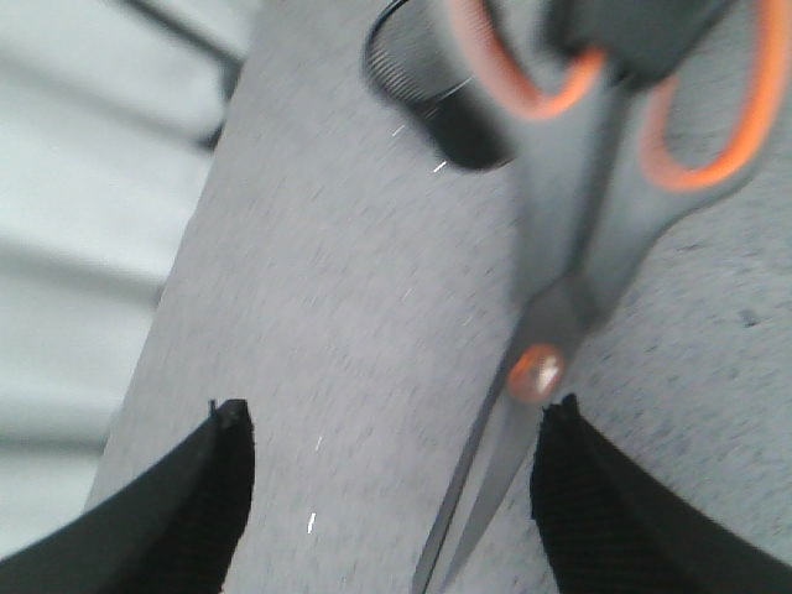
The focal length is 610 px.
Operator: Sideways, where's the scissors compared to the fingertips, in centimeters?
Robot: 7.0 to the right
Operator: In the picture from the camera on the wrist, what's the up/down difference between the scissors and the gripper's direction line, in centimeters?
Robot: 2.8 up
Operator: How far is the scissors beyond where the jaws currently end, along the gripper axis, in centimeters? Leave out the unit.
Robot: 9.7
